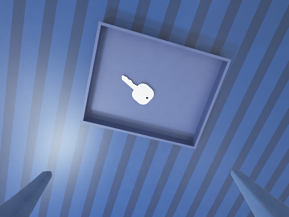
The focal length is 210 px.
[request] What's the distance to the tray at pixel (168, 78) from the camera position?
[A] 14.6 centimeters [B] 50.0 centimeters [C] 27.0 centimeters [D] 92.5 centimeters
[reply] [C] 27.0 centimeters
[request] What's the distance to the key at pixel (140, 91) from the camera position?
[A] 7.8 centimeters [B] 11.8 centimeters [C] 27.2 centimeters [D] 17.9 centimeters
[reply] [C] 27.2 centimeters
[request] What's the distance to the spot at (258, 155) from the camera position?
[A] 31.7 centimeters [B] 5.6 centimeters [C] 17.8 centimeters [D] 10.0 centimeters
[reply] [A] 31.7 centimeters
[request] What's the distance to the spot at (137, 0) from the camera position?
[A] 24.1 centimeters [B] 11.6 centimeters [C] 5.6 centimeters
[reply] [A] 24.1 centimeters
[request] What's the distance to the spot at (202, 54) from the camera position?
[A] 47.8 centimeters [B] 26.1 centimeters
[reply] [B] 26.1 centimeters
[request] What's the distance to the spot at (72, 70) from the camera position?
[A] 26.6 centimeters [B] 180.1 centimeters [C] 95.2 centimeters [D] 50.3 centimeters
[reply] [A] 26.6 centimeters
